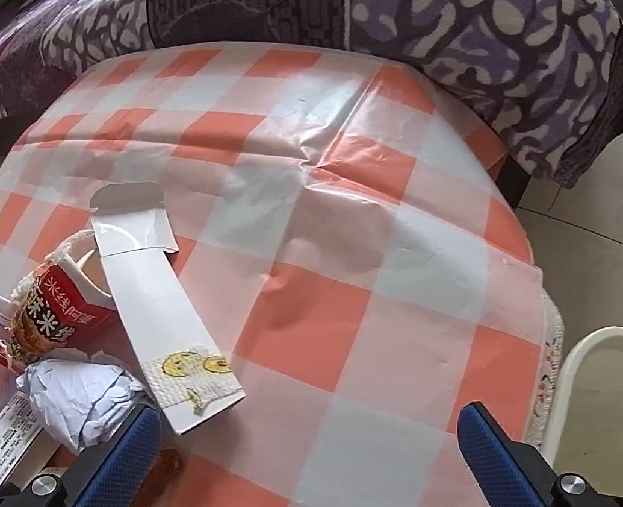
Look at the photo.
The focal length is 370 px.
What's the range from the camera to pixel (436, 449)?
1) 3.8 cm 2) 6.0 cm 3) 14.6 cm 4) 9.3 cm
3
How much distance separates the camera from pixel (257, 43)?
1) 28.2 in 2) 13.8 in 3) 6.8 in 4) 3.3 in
2
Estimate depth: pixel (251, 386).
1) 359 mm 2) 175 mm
2
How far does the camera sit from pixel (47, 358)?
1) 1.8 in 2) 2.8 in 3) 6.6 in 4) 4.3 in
3
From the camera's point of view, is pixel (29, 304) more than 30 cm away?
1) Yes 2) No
2
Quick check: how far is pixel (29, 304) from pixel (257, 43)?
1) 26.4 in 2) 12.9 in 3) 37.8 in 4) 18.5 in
2
